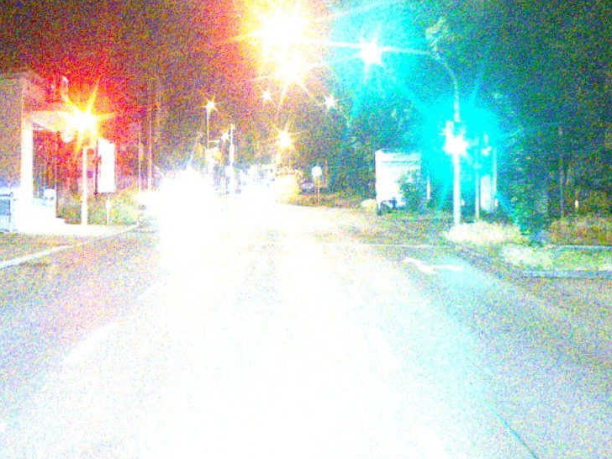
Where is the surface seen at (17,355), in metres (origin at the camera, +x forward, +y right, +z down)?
(12.16, -2.60, 1.08)

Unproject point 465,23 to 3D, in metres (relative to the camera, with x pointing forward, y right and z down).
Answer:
(28.50, 3.32, -4.13)

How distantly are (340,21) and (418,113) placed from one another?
19270 millimetres

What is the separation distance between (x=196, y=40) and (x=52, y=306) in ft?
111

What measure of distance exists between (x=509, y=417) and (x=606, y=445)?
1.08 metres

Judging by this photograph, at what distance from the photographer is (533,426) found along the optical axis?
8.98 meters

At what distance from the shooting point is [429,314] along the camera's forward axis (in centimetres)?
1643

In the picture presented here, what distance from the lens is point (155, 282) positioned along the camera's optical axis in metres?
20.8

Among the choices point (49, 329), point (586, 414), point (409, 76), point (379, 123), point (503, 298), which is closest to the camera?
point (586, 414)

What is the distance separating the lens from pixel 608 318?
642 inches

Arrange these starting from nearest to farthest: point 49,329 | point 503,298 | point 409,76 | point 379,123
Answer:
point 49,329 → point 503,298 → point 409,76 → point 379,123

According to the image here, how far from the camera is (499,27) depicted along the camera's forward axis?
28.5 meters

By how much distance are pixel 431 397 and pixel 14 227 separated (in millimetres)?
26698

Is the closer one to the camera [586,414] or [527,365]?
[586,414]

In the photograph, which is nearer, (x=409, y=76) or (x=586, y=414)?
(x=586, y=414)

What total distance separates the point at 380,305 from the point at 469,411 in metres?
8.14

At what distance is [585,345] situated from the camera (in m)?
13.6

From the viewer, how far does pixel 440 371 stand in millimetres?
11423

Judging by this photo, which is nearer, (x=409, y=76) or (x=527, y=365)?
(x=527, y=365)

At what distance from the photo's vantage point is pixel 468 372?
37.8ft

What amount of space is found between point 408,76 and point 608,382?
4627cm

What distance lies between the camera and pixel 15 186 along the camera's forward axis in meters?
36.4

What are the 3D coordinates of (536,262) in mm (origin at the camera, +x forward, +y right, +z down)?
(23904, 4004, 540)
